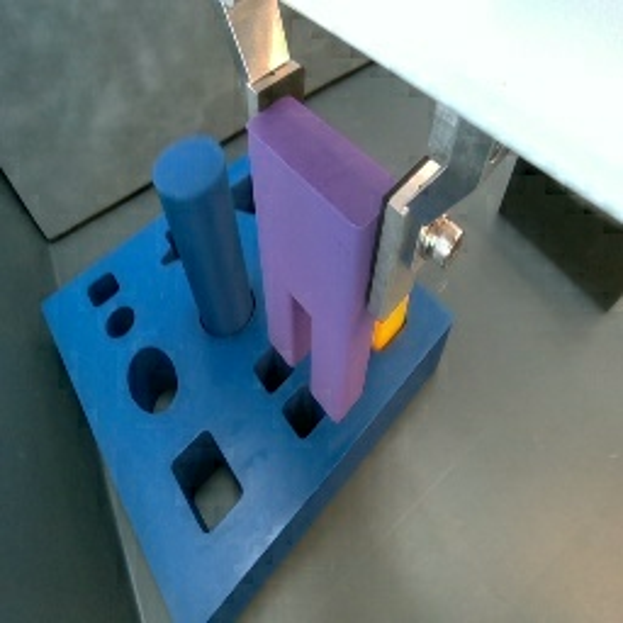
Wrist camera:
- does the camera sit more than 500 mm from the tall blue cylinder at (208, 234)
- no
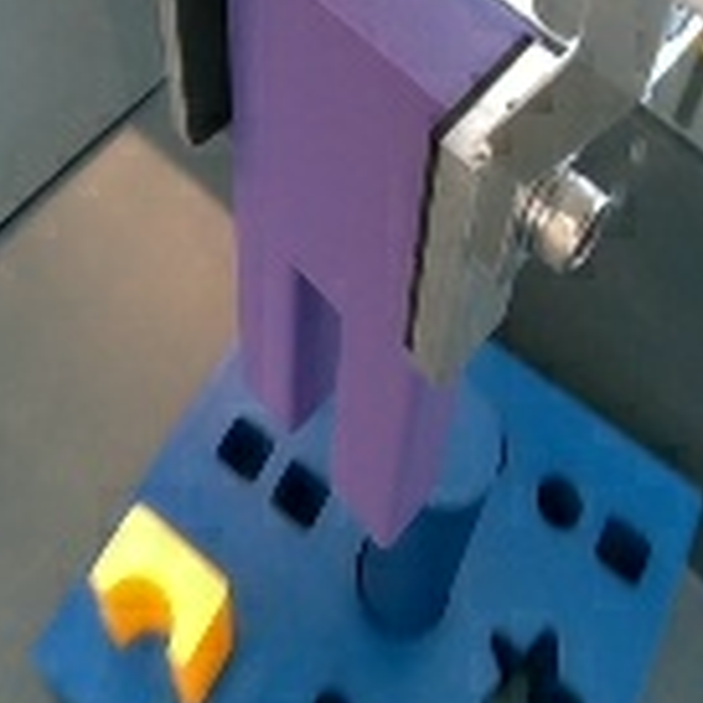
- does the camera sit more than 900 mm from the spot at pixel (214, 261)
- no
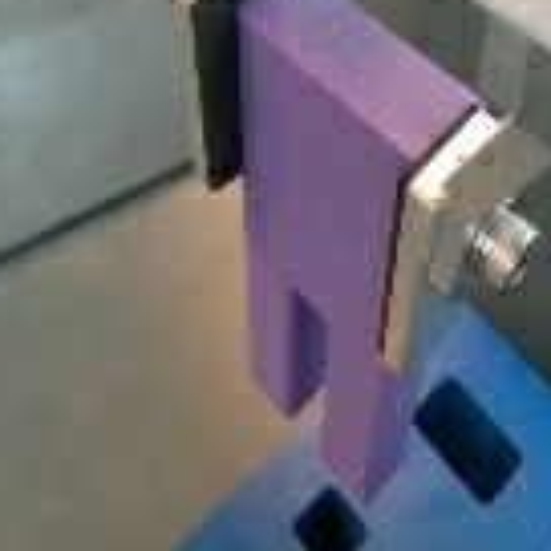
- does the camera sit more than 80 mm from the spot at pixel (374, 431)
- yes
